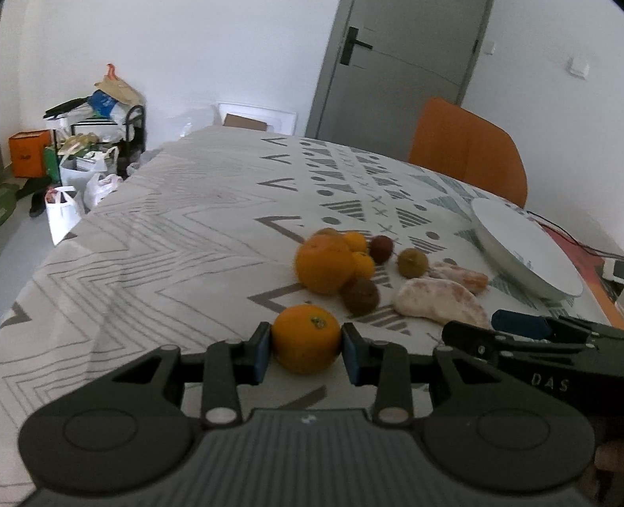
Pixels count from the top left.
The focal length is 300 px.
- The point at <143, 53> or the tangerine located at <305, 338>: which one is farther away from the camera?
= point at <143, 53>
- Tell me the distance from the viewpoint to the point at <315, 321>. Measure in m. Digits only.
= 0.138
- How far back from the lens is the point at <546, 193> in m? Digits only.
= 0.908
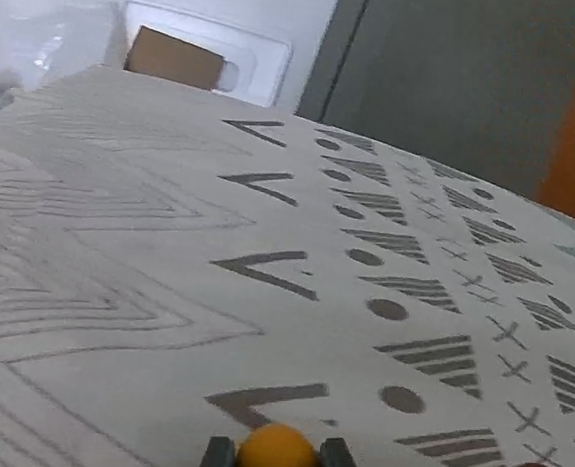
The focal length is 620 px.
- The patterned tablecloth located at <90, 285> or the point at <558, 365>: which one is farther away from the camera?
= point at <558, 365>
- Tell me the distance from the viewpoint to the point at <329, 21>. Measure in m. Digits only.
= 1.553
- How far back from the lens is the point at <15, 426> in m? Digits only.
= 0.154
